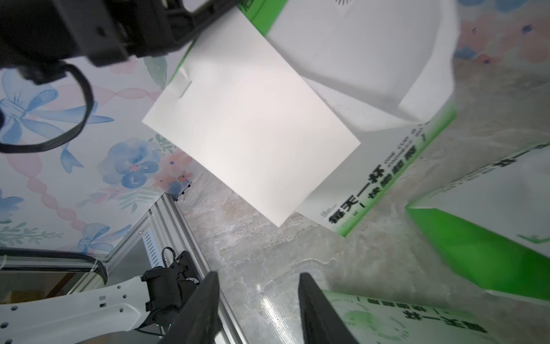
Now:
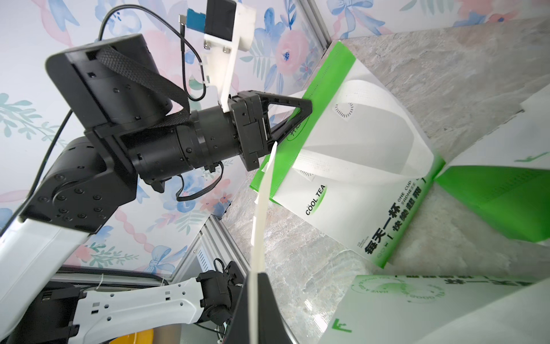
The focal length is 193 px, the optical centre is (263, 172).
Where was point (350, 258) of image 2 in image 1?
[313, 267]
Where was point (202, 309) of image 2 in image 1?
[147, 313]
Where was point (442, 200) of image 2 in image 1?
[406, 227]
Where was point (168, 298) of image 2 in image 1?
[102, 305]
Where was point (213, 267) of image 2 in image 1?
[162, 257]
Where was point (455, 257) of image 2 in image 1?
[407, 282]
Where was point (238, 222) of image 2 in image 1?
[196, 208]
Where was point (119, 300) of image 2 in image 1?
[26, 314]
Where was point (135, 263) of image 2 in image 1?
[57, 242]
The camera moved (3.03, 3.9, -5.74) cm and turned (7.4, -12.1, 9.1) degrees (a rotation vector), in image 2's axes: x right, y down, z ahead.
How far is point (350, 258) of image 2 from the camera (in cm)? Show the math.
In image 1: (313, 267)
Lens distortion: small, but non-square pixels can throw off triangulation
Depth by eye ≈ 38.0 cm
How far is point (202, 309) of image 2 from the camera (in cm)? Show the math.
In image 1: (147, 313)
Lens distortion: small, but non-square pixels can throw off triangulation
Depth by eye ≈ 38.0 cm
